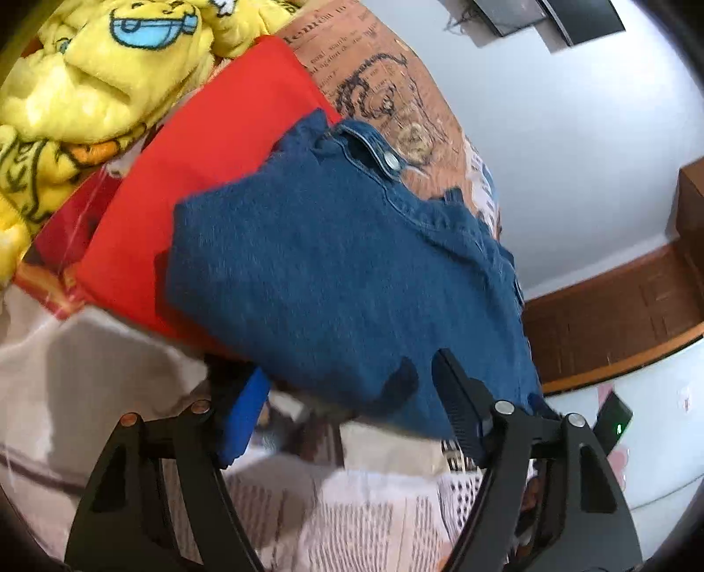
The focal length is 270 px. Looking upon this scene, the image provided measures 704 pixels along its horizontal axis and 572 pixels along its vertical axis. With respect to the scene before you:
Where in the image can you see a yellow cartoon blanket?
(101, 75)

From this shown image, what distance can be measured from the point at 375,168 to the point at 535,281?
2.283 meters

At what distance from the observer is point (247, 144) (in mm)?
133

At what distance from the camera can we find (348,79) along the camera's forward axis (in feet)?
0.871

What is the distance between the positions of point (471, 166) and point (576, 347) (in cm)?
183.2

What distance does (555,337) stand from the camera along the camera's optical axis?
63.85 inches

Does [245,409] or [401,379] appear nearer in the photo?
[245,409]

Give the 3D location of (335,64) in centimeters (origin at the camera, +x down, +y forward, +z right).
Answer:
(-26.3, 24.2, -2.0)

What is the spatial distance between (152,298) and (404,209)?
0.199 meters

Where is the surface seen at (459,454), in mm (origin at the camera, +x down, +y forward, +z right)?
(141, 179, 88)

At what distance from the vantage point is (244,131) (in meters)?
0.132

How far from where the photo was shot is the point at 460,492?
0.496 feet

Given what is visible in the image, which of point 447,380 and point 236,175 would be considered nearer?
point 447,380

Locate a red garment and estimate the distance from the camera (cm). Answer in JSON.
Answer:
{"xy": [211, 145], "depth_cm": 11.7}

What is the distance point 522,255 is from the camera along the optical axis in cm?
170.9

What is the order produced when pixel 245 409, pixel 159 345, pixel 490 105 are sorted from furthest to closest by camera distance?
pixel 490 105, pixel 159 345, pixel 245 409

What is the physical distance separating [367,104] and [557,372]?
6.836ft

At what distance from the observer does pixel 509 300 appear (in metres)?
0.258

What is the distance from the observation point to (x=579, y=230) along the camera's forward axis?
1366 mm
